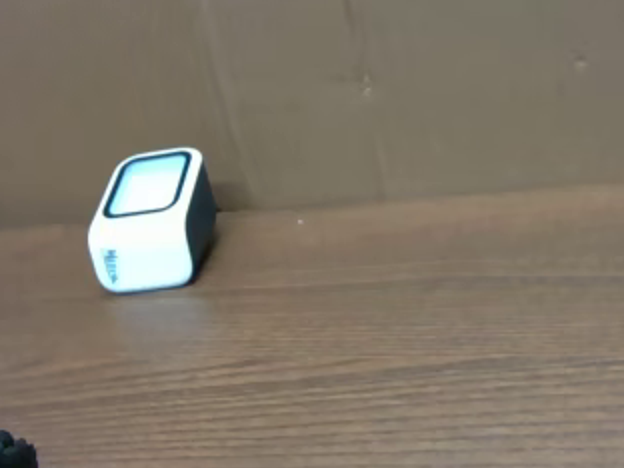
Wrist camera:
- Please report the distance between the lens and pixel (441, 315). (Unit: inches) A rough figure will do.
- From where the picture was taken, pixel (441, 315) is about 18in away.
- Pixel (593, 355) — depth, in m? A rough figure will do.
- The estimated depth of pixel (593, 355) from the camera is 0.38m.
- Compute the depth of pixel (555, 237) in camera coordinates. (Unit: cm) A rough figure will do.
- Pixel (555, 237) has a depth from the camera of 52cm.
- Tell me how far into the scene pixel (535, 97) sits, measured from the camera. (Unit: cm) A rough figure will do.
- The range from the camera to pixel (535, 97) is 57cm.
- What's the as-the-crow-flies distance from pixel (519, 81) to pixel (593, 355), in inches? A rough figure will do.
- The direct distance between pixel (519, 81) and pixel (593, 355) works out to 11in.
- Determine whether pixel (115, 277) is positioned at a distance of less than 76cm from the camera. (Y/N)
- Y
